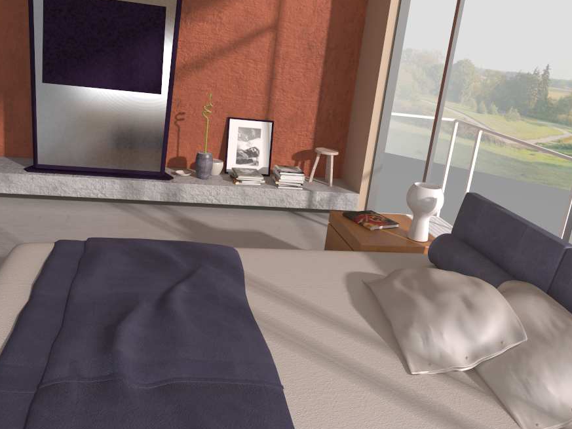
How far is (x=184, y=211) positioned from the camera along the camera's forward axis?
5.35 meters

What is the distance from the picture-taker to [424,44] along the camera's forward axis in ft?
70.1

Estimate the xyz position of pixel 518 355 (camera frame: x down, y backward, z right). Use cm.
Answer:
(50, -206, 83)

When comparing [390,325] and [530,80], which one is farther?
[530,80]

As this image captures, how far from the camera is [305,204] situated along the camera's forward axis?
555cm

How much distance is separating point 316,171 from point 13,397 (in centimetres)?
466

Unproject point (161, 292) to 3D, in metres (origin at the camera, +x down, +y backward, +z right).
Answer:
(0.32, -2.38, -0.51)

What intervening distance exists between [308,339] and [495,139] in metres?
20.5

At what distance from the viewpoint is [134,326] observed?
2066 millimetres

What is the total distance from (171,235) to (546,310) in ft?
10.4

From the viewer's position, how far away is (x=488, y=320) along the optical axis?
2.17 m

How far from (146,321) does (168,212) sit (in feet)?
10.5

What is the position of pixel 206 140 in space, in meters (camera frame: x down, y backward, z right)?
(-0.69, -5.38, -0.74)

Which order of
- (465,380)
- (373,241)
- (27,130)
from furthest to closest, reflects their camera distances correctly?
(27,130), (373,241), (465,380)

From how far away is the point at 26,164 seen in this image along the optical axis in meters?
5.20

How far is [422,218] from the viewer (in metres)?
3.48

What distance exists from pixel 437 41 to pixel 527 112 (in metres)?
4.12

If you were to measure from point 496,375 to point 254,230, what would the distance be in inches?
127

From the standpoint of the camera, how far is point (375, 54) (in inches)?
213

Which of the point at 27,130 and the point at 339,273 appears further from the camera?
the point at 27,130

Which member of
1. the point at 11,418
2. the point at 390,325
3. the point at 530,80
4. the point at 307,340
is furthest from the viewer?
the point at 530,80

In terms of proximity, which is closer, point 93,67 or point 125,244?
point 125,244

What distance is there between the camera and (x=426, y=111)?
21867 millimetres
